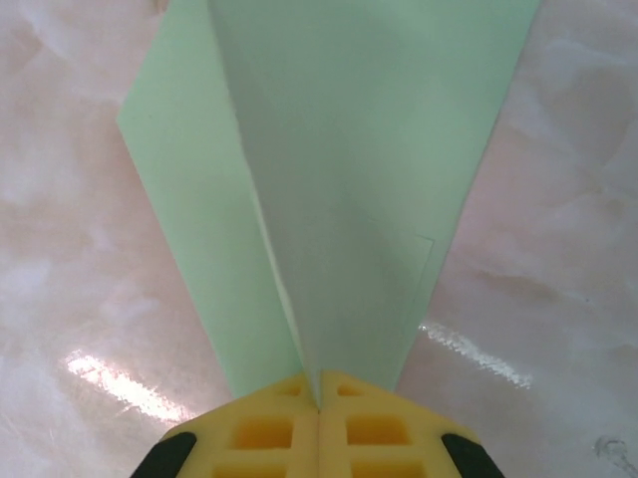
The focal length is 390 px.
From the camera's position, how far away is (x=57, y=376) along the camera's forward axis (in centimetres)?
10.5

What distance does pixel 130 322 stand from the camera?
10.5cm

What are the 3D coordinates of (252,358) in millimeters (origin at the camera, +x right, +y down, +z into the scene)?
(-18, 31, 106)

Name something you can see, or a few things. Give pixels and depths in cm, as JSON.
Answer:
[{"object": "pale marbled desk", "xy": [558, 199], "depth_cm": 10.5}]

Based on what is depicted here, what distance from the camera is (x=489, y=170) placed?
4.14 inches

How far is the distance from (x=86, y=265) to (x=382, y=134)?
0.088m

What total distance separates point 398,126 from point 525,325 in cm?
6.3

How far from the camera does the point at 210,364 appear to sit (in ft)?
0.344

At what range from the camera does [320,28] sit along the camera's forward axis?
0.108 metres

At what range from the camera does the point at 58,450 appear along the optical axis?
0.344 ft

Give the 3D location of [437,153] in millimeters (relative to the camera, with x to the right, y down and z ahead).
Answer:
(32, -24, 106)

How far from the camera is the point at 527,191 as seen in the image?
0.344 feet

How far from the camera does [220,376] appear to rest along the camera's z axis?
0.105 metres

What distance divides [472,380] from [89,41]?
0.459 ft

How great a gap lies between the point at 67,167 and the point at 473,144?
0.364ft
